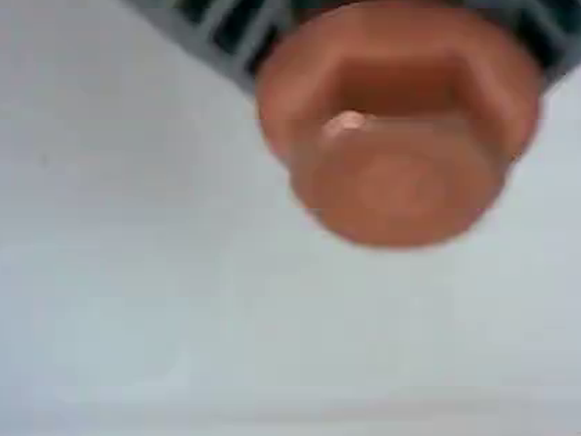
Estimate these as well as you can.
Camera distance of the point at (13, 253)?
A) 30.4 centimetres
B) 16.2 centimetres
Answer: A)
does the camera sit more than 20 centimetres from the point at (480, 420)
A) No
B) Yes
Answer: B)
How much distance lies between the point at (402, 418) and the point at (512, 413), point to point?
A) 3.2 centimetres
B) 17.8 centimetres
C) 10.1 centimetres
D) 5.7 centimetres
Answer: D)
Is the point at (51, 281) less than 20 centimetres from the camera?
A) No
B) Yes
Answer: A)
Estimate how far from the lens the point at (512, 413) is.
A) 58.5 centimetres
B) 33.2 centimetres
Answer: B)
